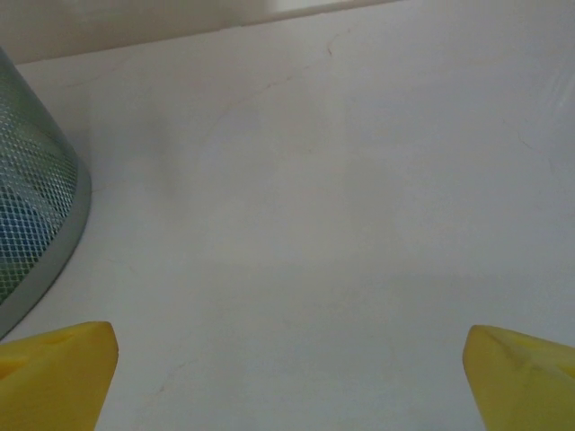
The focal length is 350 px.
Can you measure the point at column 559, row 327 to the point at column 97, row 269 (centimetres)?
roughly 23.1 centimetres
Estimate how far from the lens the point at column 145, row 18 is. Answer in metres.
Approximately 0.382 metres.
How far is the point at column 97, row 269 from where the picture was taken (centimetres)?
The depth is 20.4 centimetres.
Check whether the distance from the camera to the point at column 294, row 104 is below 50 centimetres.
Yes
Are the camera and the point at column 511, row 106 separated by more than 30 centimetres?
No
